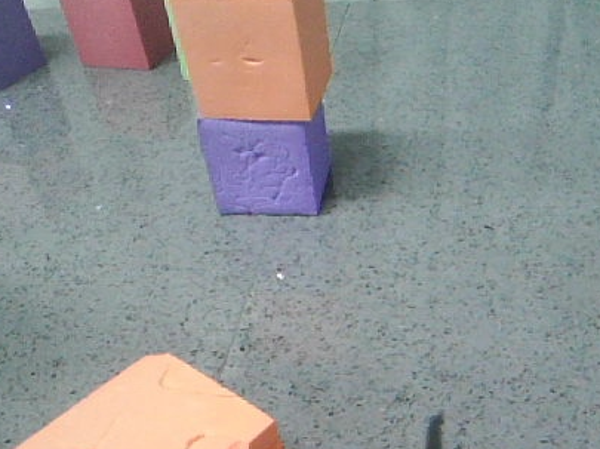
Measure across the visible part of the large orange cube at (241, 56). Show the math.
Real size ≈ 7.5 cm
Edge pixels: (185, 56), (329, 56)
Size in the image = 329 − 185 = 144 px
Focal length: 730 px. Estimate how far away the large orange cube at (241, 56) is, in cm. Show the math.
Distance = focal length × real size / size in the image = 730 × 7.5 / 144 = 38.0 cm
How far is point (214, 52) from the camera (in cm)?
36.1
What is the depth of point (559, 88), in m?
0.53
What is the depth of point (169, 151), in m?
0.49
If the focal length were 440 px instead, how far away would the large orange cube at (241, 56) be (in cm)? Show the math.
Distance = focal length × real size / size in the image = 440 × 7.5 / 144 = 22.9 cm
